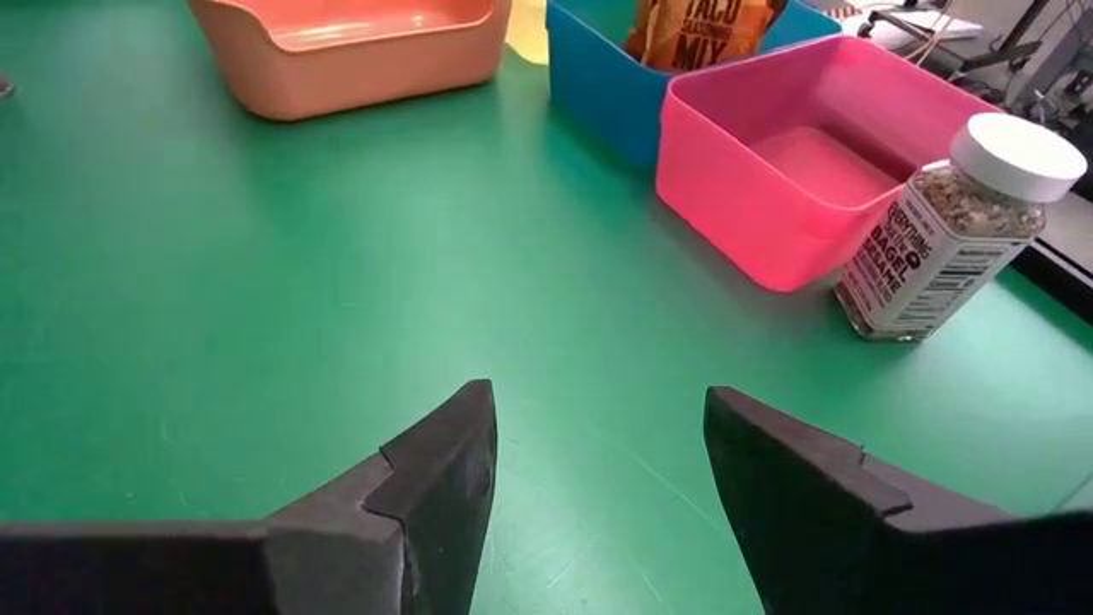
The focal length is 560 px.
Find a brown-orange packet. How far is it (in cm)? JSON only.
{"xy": [699, 28], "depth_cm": 36.1}
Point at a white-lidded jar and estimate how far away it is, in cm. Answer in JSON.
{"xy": [957, 222], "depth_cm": 23.1}
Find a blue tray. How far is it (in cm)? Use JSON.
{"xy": [602, 69], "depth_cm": 34.6}
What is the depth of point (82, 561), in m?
0.036
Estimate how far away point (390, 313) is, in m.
0.264
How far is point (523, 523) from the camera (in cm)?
20.7
